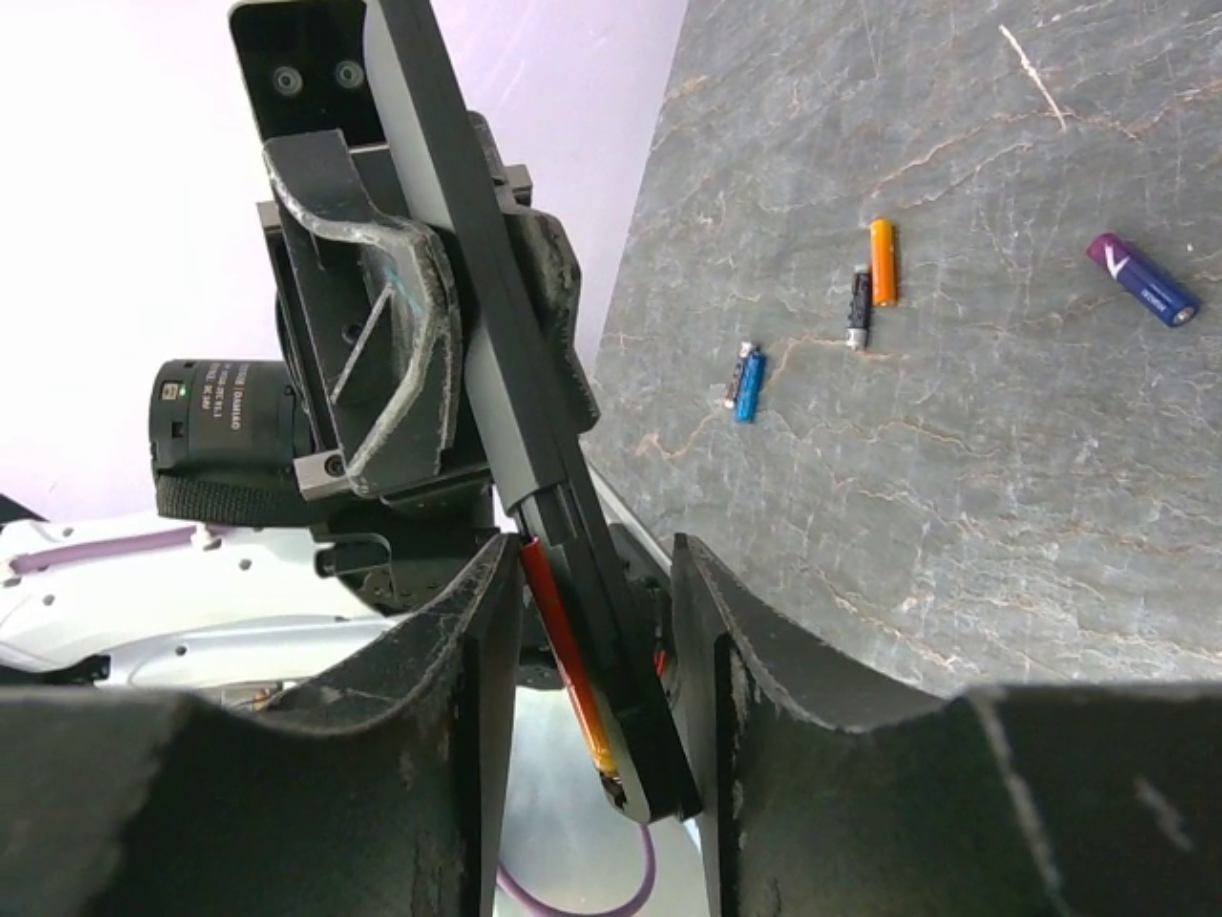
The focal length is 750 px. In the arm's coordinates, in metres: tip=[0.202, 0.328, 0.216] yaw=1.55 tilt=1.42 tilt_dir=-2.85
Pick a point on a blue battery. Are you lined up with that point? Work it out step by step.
Blue battery: pixel (747, 381)
Spot straight below the gripper: (1187, 606)
Error right in the image: about -0.201 m
Error up in the image: about 0.165 m
Image right, in the arm's axes = (cos(yaw), sin(yaw)) = (cos(1.55), sin(1.55)) = (0.021, 1.000)
Image up, in the arm's axes = (-sin(yaw), cos(yaw)) = (-1.000, 0.021)
Move = error right * image right + error up * image up = -0.201 * (0.021, 1.000) + 0.165 * (-1.000, 0.021) = (-0.169, -0.198) m
New position = tip + move = (0.202, 0.328) + (-0.169, -0.198) = (0.033, 0.130) m
Length of the move = sqrt((-0.169)^2 + (-0.198)^2) = 0.260 m
Lined up (within 0.02 m)? 0.260 >= 0.02, so no
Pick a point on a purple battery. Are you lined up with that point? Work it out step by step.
Purple battery: pixel (1142, 279)
Spot straight below the gripper: (1187, 606)
Error right in the image: about 0.019 m (as if seen from straight overhead; perspective puts the point's pixel left of the landing spot)
Error up in the image: about 0.106 m
Image right, in the arm's axes = (cos(yaw), sin(yaw)) = (cos(1.55), sin(1.55)) = (0.021, 1.000)
Image up, in the arm's axes = (-sin(yaw), cos(yaw)) = (-1.000, 0.021)
Move = error right * image right + error up * image up = 0.019 * (0.021, 1.000) + 0.106 * (-1.000, 0.021) = (-0.106, 0.021) m
New position = tip + move = (0.202, 0.328) + (-0.106, 0.021) = (0.096, 0.349) m
Length of the move = sqrt((-0.106)^2 + 0.021^2) = 0.108 m
Lined up (within 0.02 m)? 0.108 >= 0.02, so no
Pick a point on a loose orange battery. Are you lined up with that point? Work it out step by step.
Loose orange battery: pixel (881, 260)
Spot straight below the gripper: (1187, 606)
Error right in the image: about -0.087 m
Error up in the image: about 0.179 m
Image right, in the arm's axes = (cos(yaw), sin(yaw)) = (cos(1.55), sin(1.55)) = (0.021, 1.000)
Image up, in the arm's axes = (-sin(yaw), cos(yaw)) = (-1.000, 0.021)
Move = error right * image right + error up * image up = -0.087 * (0.021, 1.000) + 0.179 * (-1.000, 0.021) = (-0.181, -0.083) m
New position = tip + move = (0.202, 0.328) + (-0.181, -0.083) = (0.021, 0.245) m
Length of the move = sqrt((-0.181)^2 + (-0.083)^2) = 0.199 m
Lined up (within 0.02 m)? 0.199 >= 0.02, so no
